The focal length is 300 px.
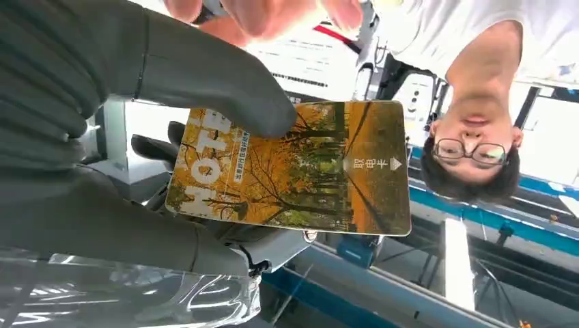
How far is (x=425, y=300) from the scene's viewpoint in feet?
7.02

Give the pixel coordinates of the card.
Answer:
[300,167]

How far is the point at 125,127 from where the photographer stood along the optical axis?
3.06 m

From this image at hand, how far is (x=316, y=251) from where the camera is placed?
8.061 feet

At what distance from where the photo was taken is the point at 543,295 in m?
2.93

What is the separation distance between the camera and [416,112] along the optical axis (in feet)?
5.86

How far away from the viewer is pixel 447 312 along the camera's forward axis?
6.853ft

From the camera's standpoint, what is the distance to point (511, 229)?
3.79 metres
